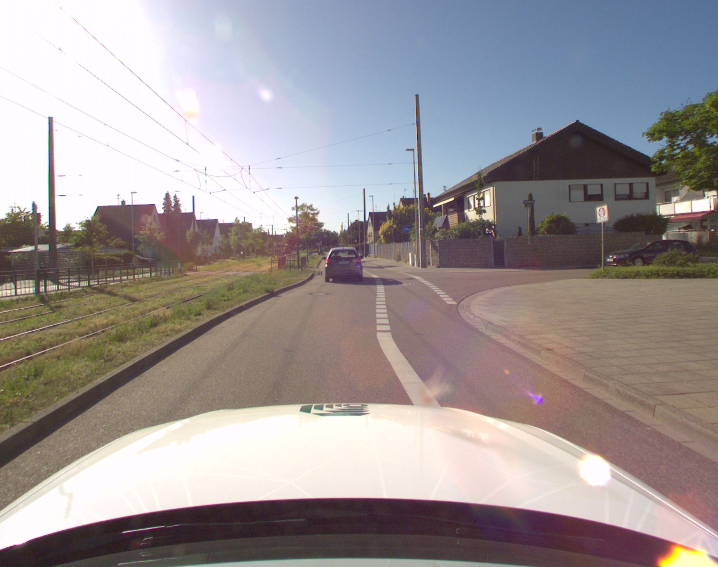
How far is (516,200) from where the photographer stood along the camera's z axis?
30061 mm

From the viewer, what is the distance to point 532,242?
25.5 m

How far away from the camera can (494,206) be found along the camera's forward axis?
30.5 metres

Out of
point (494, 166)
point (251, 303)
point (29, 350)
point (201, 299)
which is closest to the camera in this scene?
point (29, 350)

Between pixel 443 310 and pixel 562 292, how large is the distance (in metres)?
4.52

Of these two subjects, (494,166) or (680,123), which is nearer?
(680,123)

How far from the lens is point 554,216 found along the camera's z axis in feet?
84.8

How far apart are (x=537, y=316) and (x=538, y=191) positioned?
24.4 meters

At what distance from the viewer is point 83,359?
18.0 feet

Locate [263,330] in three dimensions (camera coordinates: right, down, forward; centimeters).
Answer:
(-182, 86, 780)

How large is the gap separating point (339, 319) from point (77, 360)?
15.6 feet

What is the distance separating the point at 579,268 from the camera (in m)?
22.9

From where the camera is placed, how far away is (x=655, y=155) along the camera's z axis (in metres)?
15.8

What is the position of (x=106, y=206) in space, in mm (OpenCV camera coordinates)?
(-39974, -11926, 62009)

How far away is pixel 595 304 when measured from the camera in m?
9.79

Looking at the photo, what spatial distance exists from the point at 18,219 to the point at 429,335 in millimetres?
64618

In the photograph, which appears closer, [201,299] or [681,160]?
[201,299]

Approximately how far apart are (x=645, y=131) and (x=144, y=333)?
16.9 m

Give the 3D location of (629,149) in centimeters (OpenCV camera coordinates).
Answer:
(1888, -939, 3006)

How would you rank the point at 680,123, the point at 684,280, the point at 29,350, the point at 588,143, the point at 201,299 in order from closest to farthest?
1. the point at 29,350
2. the point at 201,299
3. the point at 684,280
4. the point at 680,123
5. the point at 588,143

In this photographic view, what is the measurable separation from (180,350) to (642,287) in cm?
1229

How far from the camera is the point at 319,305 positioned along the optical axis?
1098cm
